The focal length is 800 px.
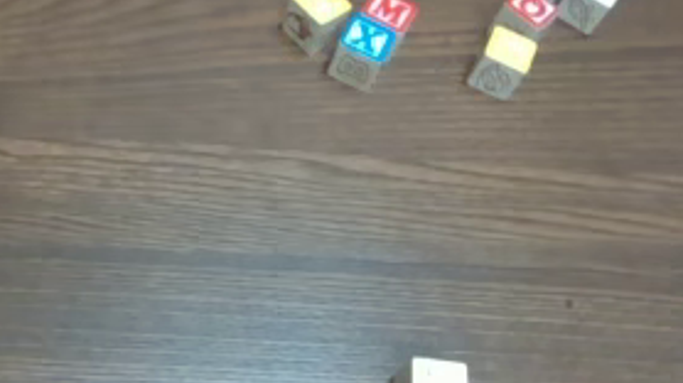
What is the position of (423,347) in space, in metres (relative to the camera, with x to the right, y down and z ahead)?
(0.044, 0.087, 0.453)

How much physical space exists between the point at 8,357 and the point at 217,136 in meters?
0.184

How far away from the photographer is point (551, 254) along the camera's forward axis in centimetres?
51.2

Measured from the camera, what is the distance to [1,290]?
39.7cm

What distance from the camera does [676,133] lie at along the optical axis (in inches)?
23.43

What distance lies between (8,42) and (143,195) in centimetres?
13.7

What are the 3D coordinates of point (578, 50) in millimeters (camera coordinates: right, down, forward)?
(163, -98, 614)

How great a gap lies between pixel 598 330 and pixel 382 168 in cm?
15.8

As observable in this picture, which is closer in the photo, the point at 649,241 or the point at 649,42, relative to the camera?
the point at 649,241

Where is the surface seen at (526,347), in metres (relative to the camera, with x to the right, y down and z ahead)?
(0.103, 0.090, 0.472)

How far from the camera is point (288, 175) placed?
1.598 feet

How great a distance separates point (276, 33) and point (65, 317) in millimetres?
245

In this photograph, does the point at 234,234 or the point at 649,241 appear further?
the point at 649,241

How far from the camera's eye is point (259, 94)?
1.686 feet

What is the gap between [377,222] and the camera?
48.8 cm

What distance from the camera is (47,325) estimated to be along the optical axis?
395 millimetres

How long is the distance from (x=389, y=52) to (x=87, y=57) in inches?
7.49

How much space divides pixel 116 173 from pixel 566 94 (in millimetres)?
314

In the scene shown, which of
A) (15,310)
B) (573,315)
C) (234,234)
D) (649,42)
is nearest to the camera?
(15,310)

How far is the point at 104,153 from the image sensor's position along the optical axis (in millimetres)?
459

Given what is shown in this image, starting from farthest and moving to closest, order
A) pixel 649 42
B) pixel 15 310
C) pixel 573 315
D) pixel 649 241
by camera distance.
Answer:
pixel 649 42 → pixel 649 241 → pixel 573 315 → pixel 15 310

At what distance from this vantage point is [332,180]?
0.495 meters

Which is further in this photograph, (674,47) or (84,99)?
(674,47)
